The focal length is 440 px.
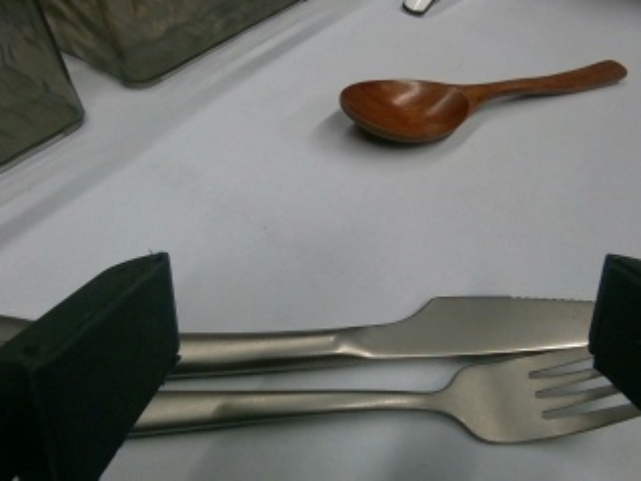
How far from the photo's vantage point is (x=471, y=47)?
25.9 centimetres

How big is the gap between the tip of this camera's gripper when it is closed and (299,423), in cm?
4.7

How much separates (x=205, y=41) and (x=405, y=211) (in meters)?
0.14

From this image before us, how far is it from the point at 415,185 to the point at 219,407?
0.375 ft

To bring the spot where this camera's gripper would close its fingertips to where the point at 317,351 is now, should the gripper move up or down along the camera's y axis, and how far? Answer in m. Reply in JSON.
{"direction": "down", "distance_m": 0.025}

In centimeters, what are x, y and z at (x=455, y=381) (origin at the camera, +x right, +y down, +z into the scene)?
(3.9, 4.1, 12.4)

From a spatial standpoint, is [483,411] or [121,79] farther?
[121,79]

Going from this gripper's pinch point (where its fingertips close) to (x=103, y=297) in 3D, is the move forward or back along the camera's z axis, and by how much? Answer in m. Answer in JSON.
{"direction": "back", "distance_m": 0.044}

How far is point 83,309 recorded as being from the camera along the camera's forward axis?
0.216ft

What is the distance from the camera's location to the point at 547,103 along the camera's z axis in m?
0.23

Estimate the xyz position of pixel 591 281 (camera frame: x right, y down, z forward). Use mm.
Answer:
(100, 15, 154)

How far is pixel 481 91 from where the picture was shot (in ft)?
0.68

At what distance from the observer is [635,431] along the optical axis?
12.0 cm

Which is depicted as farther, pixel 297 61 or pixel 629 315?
pixel 297 61

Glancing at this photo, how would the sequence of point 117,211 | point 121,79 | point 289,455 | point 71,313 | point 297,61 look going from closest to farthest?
point 71,313 < point 289,455 < point 117,211 < point 121,79 < point 297,61

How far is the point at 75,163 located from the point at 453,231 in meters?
0.15

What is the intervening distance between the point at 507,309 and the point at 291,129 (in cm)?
12.0

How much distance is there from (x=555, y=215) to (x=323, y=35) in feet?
0.55

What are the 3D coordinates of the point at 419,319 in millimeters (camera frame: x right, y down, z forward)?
(31, 25, 136)

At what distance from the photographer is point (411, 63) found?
24.2 cm

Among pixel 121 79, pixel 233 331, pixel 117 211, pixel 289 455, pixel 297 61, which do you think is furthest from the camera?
pixel 297 61

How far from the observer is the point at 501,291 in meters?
0.15

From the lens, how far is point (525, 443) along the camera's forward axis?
0.12 metres

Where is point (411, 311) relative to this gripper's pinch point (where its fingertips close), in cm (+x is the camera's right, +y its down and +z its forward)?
(1.4, 1.6, 2.9)

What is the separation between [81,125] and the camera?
0.627 ft

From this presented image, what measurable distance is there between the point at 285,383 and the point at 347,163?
9.8cm
